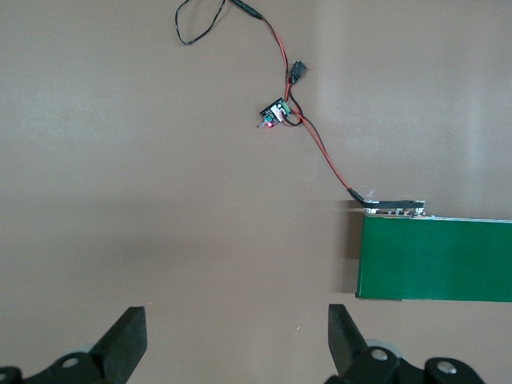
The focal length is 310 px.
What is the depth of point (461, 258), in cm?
54.7
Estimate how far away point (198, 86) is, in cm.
56.8
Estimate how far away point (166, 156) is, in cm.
58.4
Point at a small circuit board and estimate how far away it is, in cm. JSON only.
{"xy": [274, 114], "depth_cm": 56.7}
